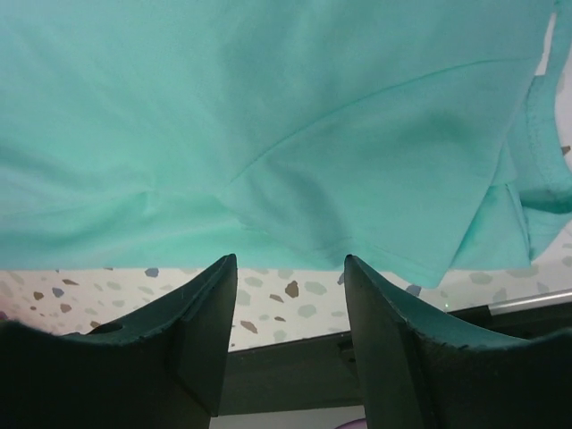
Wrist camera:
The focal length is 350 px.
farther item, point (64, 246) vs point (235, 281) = point (64, 246)
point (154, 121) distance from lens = 21.0 centimeters
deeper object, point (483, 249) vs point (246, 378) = point (246, 378)
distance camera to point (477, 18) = 15.0 centimeters
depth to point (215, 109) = 19.0 centimeters
